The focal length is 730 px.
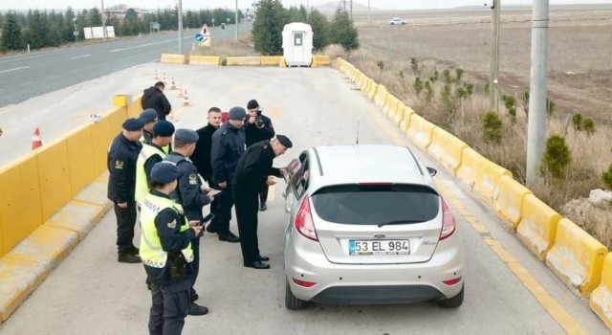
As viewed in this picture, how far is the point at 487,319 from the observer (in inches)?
253

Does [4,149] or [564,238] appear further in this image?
[4,149]

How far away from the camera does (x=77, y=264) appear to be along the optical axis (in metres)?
8.08

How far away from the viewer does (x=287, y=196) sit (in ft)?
25.8

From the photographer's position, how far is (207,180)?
9125mm

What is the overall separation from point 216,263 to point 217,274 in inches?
14.4

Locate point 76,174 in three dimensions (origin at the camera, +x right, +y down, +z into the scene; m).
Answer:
(-3.35, 0.10, 10.65)

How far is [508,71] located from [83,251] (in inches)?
1399

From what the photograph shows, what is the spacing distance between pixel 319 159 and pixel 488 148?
24.6 ft

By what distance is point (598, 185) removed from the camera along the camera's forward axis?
33.8ft

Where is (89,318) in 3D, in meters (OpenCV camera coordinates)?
(-1.94, 1.35, 6.51)

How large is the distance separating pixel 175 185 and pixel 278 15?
43593mm

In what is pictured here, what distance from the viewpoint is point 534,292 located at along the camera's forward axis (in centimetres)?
699

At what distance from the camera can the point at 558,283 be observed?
283 inches

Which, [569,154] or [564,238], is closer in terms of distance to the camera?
[564,238]

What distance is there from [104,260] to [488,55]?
50160mm

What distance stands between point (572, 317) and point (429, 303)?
1240 mm

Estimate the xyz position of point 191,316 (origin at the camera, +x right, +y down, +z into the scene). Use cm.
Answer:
(-103, 134, 657)

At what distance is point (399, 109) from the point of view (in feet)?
60.7

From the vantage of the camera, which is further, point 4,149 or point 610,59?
point 610,59

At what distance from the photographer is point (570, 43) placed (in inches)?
2383

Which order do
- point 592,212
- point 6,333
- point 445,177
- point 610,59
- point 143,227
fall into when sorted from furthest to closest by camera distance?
point 610,59
point 445,177
point 592,212
point 6,333
point 143,227

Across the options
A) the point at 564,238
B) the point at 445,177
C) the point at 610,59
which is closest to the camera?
the point at 564,238
